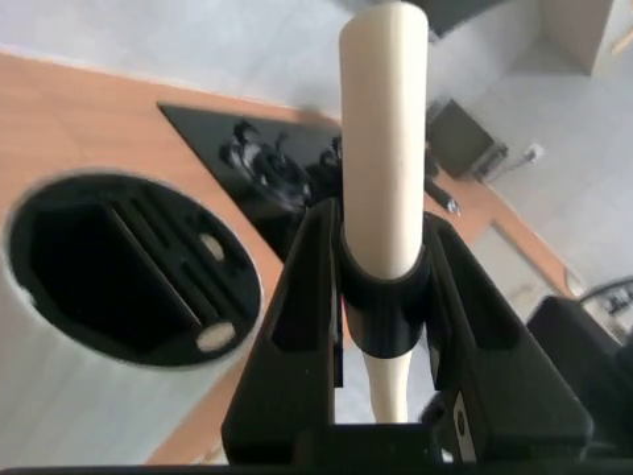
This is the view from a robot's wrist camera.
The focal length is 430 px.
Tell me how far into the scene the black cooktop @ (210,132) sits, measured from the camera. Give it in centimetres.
77.4
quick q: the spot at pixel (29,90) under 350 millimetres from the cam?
no
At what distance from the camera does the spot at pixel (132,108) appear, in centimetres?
69.4
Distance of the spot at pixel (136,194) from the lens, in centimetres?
26.4
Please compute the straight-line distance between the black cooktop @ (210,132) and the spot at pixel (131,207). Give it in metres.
0.553
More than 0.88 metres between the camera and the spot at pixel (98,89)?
no
